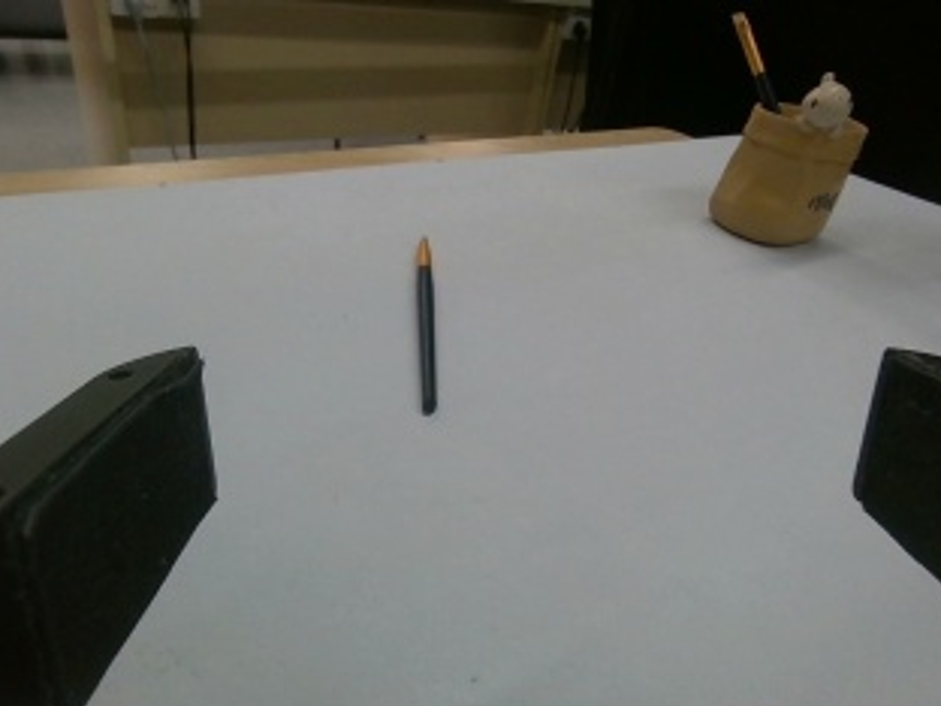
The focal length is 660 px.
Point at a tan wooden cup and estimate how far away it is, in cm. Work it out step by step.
Location: (776, 191)
Opposite edges: (738, 149), (836, 196)
Size in pixels = sqrt((836 - 738)^2 + (196 - 149)^2) = 109 px
Real size: about 7.0 cm
Depth = focal length * real size / size in pixels = 660 * 7.0 / 109 = 42.4 cm
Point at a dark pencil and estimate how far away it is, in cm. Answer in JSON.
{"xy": [423, 254], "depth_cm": 33.9}
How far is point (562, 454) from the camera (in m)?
0.236
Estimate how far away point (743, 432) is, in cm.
26.0
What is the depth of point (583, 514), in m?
0.212
